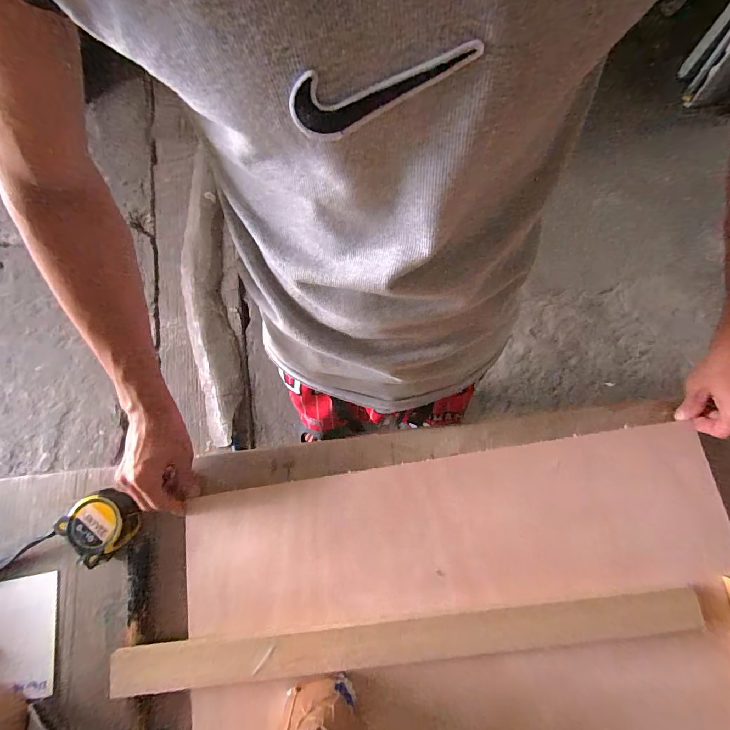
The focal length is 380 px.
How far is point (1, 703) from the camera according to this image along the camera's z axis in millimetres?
384

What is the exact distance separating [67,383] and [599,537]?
5.300ft

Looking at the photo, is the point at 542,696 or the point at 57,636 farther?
the point at 57,636

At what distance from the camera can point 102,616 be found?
16.97 inches

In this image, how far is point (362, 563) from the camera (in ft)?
1.384

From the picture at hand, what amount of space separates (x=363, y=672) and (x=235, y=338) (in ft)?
3.848

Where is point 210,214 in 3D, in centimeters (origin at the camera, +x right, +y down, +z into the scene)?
(-59.9, -58.2, 148.8)

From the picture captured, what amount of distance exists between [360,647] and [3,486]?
47.2 centimetres

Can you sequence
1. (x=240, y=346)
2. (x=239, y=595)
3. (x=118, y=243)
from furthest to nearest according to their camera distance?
(x=240, y=346)
(x=239, y=595)
(x=118, y=243)

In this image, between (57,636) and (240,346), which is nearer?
(57,636)

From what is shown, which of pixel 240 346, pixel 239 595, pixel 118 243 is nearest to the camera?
pixel 118 243

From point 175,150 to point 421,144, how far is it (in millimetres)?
1761

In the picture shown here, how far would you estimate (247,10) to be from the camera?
13.8cm

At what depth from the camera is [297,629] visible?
1.319 ft

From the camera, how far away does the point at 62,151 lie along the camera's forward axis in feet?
0.898

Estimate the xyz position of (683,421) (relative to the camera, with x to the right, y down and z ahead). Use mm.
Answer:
(387, 69, 468)

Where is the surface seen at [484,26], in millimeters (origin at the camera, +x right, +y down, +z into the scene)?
(45, -127, 144)

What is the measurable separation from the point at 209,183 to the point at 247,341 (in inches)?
27.53

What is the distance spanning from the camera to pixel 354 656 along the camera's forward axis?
0.394 m

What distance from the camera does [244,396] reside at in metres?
1.324

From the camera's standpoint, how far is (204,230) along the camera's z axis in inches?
57.93

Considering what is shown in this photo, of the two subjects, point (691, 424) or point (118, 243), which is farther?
point (691, 424)

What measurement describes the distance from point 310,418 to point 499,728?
436mm
